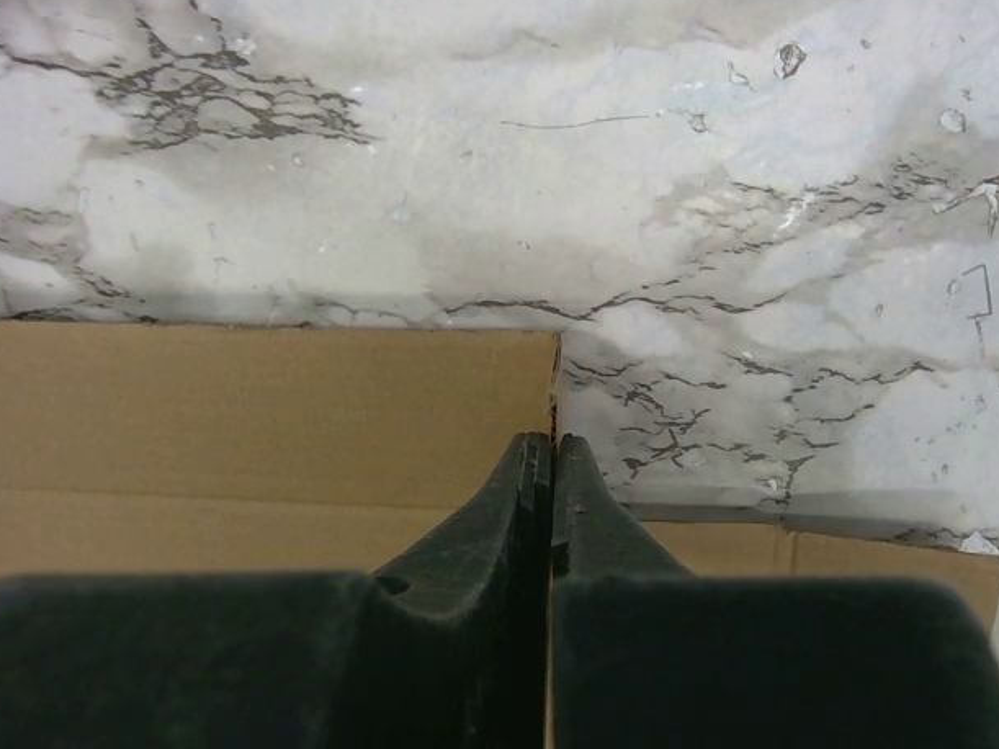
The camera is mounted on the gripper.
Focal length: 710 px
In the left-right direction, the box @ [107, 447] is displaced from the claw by 12.2 cm to the left.
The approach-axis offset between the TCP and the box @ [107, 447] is 2.2 cm.
